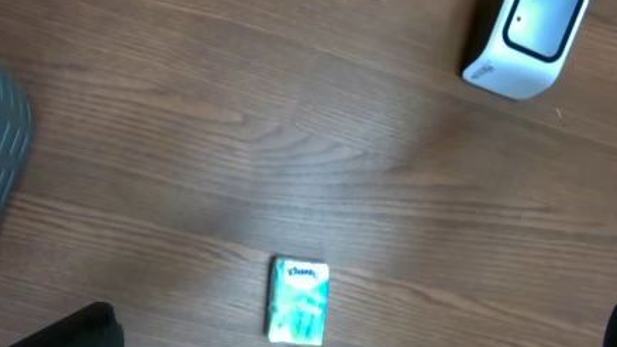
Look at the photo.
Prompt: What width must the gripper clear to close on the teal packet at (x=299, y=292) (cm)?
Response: ~5.3 cm

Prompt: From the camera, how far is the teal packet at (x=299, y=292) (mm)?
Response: ~418 mm

